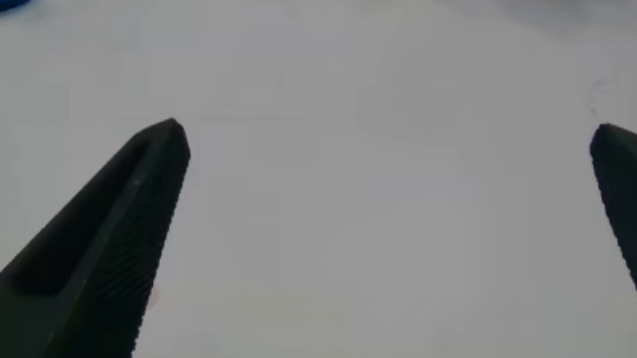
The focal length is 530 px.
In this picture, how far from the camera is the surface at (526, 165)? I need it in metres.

0.321 m.

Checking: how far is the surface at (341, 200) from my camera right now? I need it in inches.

11.8 in or so.

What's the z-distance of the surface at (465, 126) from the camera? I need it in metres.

Roughly 0.347 m from the viewpoint.

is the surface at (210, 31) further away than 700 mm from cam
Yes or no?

No.

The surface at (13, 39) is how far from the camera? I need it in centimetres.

Looks like 41.6 cm.

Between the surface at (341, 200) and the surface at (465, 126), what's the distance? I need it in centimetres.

Just about 11.0 cm.

